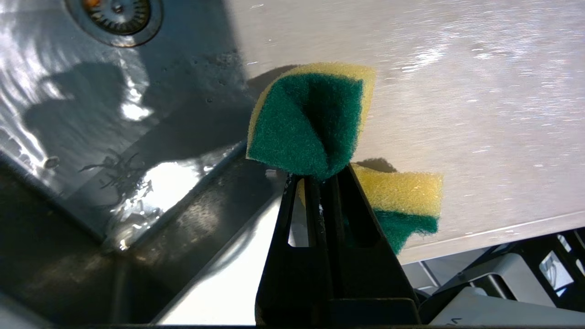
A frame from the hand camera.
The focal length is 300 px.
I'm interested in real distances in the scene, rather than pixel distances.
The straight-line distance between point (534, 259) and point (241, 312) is 17 in.
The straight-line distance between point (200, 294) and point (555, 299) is 19 in.
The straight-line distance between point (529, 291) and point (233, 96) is 21 in.
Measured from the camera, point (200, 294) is 10 in away.
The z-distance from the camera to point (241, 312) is 11 in.
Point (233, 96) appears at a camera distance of 19 in.
